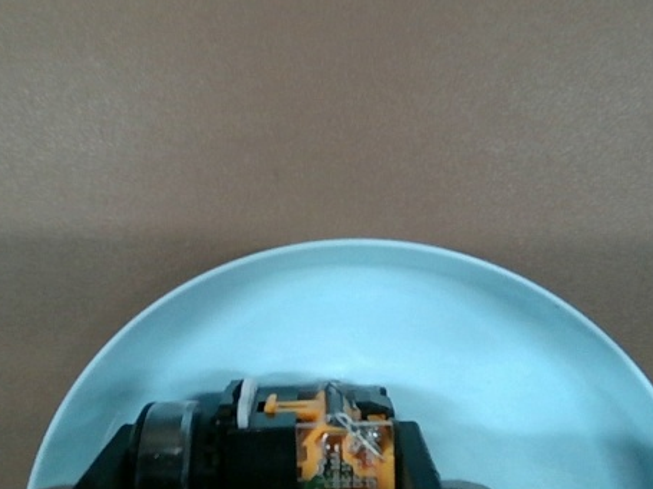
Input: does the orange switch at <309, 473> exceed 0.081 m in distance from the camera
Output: Yes
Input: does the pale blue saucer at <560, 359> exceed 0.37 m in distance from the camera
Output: No
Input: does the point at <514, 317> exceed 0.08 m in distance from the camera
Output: Yes
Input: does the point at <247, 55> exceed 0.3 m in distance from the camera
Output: No
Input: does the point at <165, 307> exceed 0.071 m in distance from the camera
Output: Yes
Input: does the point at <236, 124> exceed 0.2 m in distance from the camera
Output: No
